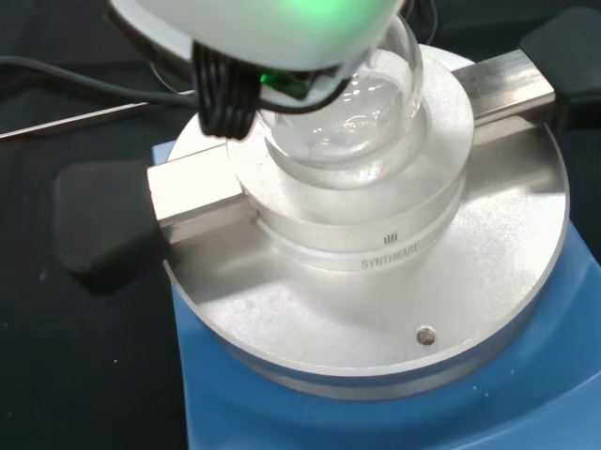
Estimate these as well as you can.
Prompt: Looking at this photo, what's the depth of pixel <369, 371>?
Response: Its depth is about 0.165 m.

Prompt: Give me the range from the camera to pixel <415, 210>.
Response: Estimated at 0.166 m.

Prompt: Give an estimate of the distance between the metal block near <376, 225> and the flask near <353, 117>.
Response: They're about 0.033 m apart.

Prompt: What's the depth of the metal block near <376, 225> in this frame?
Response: It's about 0.165 m away.

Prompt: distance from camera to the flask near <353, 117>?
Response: Approximately 0.152 m.

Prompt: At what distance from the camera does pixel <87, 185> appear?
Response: It's 0.179 m away.

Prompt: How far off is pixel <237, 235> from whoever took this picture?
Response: Roughly 0.194 m from the viewpoint.

